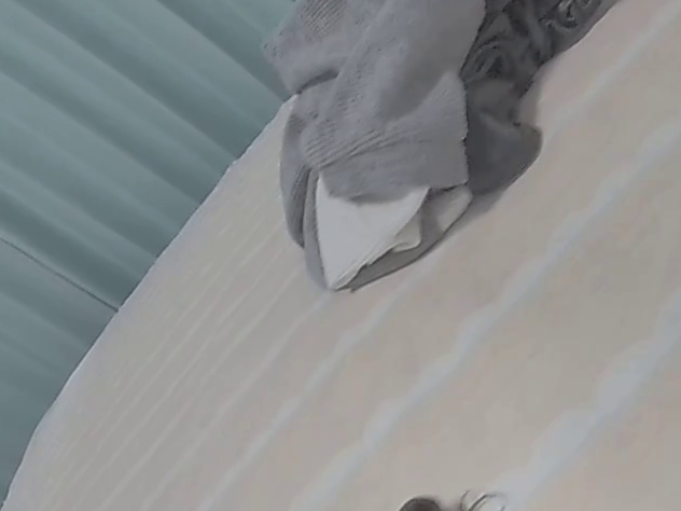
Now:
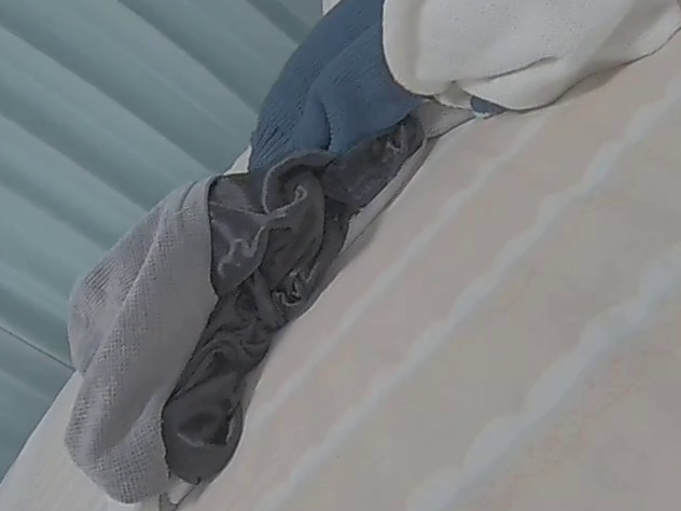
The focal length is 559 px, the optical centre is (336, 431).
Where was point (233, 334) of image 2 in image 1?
[510, 43]
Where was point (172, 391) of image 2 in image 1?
[462, 74]
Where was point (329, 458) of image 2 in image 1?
out of view
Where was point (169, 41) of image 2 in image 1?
out of view
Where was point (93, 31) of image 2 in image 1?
out of view
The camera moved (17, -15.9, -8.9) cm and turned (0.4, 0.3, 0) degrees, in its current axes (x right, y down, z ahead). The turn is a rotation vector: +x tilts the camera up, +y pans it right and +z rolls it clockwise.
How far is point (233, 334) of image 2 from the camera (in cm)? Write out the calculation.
In image 1: (510, 43)
Lens distortion: too large to triangulate
Depth by eye ≈ 37.6 cm
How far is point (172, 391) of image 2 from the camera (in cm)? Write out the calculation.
In image 1: (462, 74)
Lens distortion: too large to triangulate
Depth by eye ≈ 35.4 cm
